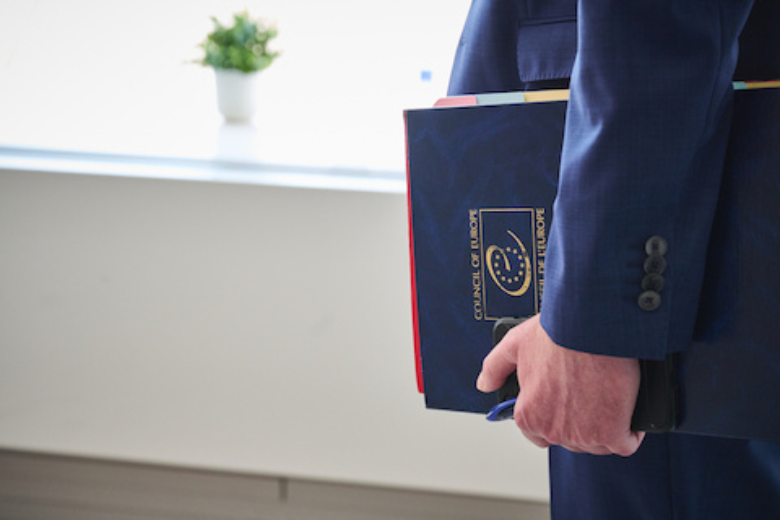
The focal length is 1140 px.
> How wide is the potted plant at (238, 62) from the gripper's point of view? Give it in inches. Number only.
4.5
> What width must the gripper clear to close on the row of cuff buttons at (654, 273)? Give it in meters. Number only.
0.012
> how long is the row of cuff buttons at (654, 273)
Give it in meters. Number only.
0.055
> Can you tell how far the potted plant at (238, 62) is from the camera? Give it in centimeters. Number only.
183.1
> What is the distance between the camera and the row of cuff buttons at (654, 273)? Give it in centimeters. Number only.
85.3
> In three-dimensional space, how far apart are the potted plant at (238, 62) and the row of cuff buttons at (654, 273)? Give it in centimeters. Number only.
112.2
